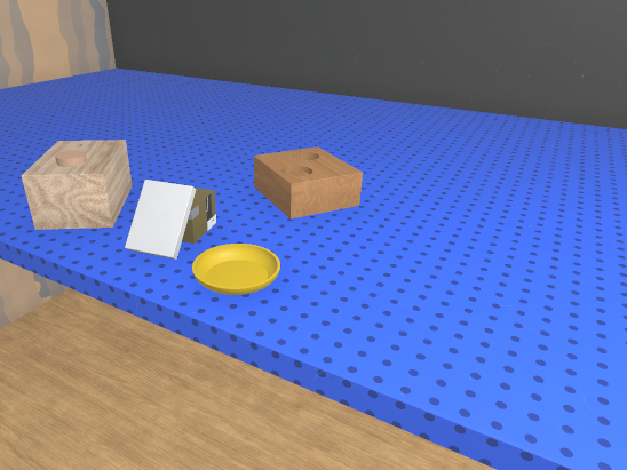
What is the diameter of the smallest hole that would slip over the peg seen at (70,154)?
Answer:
3 centimeters
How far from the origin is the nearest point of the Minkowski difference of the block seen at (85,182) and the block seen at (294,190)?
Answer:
17 centimeters
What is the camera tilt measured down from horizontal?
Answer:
28°
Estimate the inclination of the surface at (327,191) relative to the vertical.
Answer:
0°
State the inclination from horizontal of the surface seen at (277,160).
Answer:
0°
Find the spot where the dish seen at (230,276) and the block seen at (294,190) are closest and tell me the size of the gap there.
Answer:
10 centimeters
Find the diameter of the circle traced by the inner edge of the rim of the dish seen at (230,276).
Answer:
8 centimeters
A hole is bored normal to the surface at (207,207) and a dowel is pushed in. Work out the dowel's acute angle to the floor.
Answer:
0°
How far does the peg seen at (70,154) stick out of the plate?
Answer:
1 centimeter
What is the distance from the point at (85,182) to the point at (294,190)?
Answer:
24 centimeters
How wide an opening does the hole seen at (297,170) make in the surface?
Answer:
4 centimeters
